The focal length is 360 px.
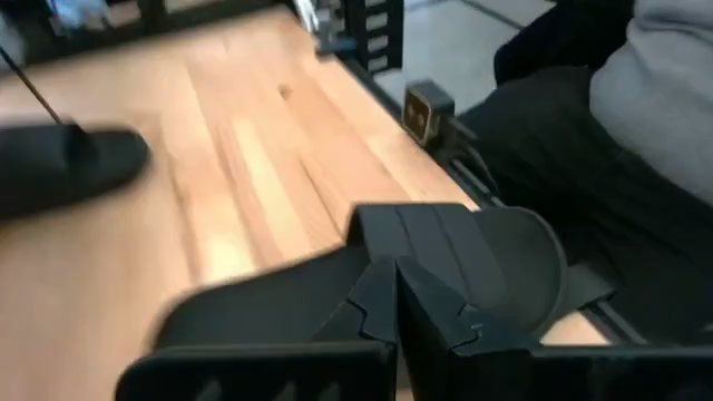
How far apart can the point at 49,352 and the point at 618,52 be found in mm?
858

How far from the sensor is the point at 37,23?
0.505 meters

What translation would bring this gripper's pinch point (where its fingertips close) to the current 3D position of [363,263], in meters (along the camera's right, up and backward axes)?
(-0.007, -0.019, -0.120)

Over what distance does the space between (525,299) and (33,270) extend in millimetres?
360

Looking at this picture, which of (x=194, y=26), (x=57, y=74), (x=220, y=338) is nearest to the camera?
(x=220, y=338)

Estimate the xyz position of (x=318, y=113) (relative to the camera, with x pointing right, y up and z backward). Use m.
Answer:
(-0.046, 0.102, -0.405)

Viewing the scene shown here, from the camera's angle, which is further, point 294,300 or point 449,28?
point 449,28

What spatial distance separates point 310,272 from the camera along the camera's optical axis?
0.235 meters

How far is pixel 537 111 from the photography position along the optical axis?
656 mm

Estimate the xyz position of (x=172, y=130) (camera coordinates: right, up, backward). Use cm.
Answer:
(-20.6, 8.1, -39.6)

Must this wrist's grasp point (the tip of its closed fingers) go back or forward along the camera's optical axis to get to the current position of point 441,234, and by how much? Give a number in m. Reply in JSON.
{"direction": "forward", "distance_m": 0.102}

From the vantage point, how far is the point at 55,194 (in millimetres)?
316

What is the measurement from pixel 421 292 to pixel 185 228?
0.275 metres

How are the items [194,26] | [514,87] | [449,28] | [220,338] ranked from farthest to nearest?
[449,28]
[514,87]
[194,26]
[220,338]

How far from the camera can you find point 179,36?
22.03 inches

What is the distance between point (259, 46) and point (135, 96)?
0.181 metres

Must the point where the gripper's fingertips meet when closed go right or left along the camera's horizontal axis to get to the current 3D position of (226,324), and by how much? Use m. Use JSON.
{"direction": "left", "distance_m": 0.090}

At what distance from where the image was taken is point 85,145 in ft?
1.127

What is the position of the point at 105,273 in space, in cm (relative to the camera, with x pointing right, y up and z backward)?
(-19.6, -5.4, -27.6)

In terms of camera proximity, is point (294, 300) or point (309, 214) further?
point (309, 214)

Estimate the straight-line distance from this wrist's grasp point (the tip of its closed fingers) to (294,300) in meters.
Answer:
0.131

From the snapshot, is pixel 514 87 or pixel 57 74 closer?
pixel 57 74

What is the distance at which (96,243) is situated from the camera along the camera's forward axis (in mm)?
297

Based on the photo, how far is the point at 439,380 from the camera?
0.065 metres

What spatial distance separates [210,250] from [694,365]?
295 mm

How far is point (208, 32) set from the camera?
0.564 m

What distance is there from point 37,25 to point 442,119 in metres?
0.589
